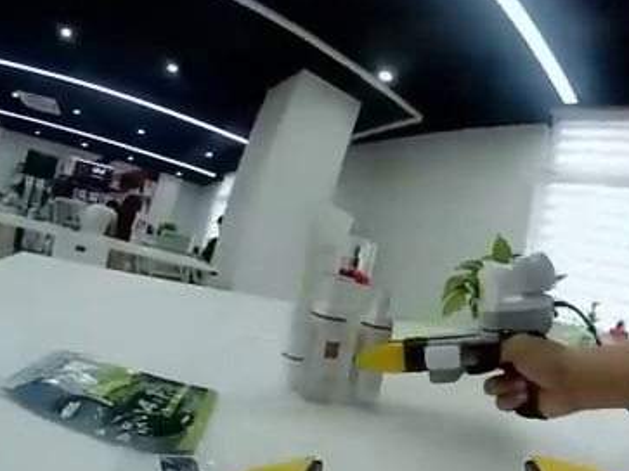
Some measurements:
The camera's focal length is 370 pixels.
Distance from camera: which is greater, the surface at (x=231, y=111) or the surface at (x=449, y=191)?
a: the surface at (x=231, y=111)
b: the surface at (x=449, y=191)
a
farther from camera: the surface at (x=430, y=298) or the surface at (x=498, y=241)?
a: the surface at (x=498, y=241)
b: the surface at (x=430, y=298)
b
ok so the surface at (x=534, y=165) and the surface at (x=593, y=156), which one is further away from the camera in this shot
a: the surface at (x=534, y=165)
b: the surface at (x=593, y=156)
a
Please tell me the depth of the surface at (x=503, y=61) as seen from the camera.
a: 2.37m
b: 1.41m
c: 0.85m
a
